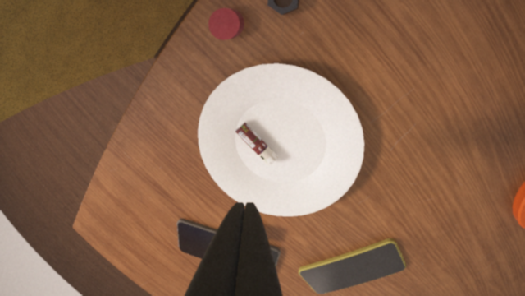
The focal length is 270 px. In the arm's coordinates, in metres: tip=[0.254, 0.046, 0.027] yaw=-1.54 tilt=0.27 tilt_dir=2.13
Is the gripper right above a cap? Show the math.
Cap: at (225, 24)
Going straight down, the gripper lands at: (279, 130)
Offset right in the image ≈ -0.048 m
Offset up in the image ≈ 0.105 m
Image right, in the arm's axes = (cos(yaw), sin(yaw)) = (cos(-1.54), sin(-1.54)) = (0.031, -1.000)
Image up, in the arm's axes = (-sin(yaw), cos(yaw)) = (1.000, 0.031)
Move = offset right · image right + offset up · image up = -0.048 · (0.031, -1.000) + 0.105 · (1.000, 0.031) = (0.104, 0.051) m
Target = tip + move = (0.254, 0.046) + (0.104, 0.051) = (0.358, 0.097) m
Length of the move = √(0.104² + 0.051²) = 0.116 m
Lined up (within 0.02 m)? 0.116 ≥ 0.02, so no
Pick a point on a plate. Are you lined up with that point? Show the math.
Plate: at (291, 130)
Going straight down, the gripper lands at: (279, 130)
Offset right in the image ≈ 0.013 m
Offset up in the image ≈ 0.001 m
Image right, in the arm's axes = (cos(yaw), sin(yaw)) = (cos(-1.54), sin(-1.54)) = (0.031, -1.000)
Image up, in the arm's axes = (-sin(yaw), cos(yaw)) = (1.000, 0.031)
Move = offset right · image right + offset up · image up = 0.013 · (0.031, -1.000) + 0.001 · (1.000, 0.031) = (0.001, -0.013) m
Target = tip + move = (0.254, 0.046) + (0.001, -0.013) = (0.255, 0.033) m
Length of the move = √(0.001² + (-0.013)²) = 0.013 m
Lined up (within 0.02 m)? 0.013 < 0.02, so yes
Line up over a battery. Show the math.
Battery: at (256, 144)
Going straight down, the gripper lands at: (279, 130)
Offset right in the image ≈ -0.020 m
Offset up in the image ≈ -0.011 m
Image right, in the arm's axes = (cos(yaw), sin(yaw)) = (cos(-1.54), sin(-1.54)) = (0.031, -1.000)
Image up, in the arm's axes = (-sin(yaw), cos(yaw)) = (1.000, 0.031)
Move = offset right · image right + offset up · image up = -0.020 · (0.031, -1.000) + (-0.011) · (1.000, 0.031) = (-0.012, 0.020) m
Target = tip + move = (0.254, 0.046) + (-0.012, 0.020) = (0.242, 0.066) m
Length of the move = √((-0.012)² + 0.020²) = 0.023 m
Lined up before moving (within 0.02 m)? 0.023 ≥ 0.02, so no
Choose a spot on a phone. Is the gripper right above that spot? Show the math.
Phone: at (354, 267)
Going straight down, the gripper lands at: (279, 130)
Offset right in the image ≈ 0.113 m
Offset up in the image ≈ -0.191 m
Image right, in the arm's axes = (cos(yaw), sin(yaw)) = (cos(-1.54), sin(-1.54)) = (0.031, -1.000)
Image up, in the arm's axes = (-sin(yaw), cos(yaw)) = (1.000, 0.031)
Move = offset right · image right + offset up · image up = 0.113 · (0.031, -1.000) + (-0.191) · (1.000, 0.031) = (-0.187, -0.119) m
Target = tip + move = (0.254, 0.046) + (-0.187, -0.119) = (0.067, -0.073) m
Length of the move = √((-0.187)² + (-0.119)²) = 0.222 m
Lined up (within 0.02 m)? 0.222 ≥ 0.02, so no
